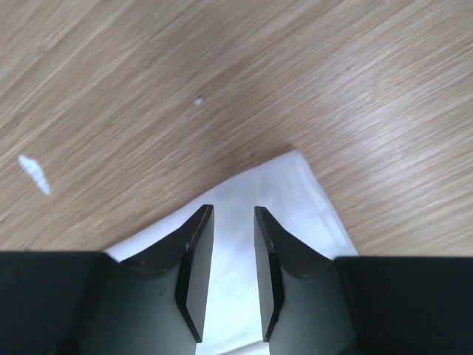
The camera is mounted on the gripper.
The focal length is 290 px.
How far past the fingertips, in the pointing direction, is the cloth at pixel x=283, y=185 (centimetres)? 1.8 centimetres
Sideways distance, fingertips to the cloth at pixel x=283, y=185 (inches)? right: 1.1 inches
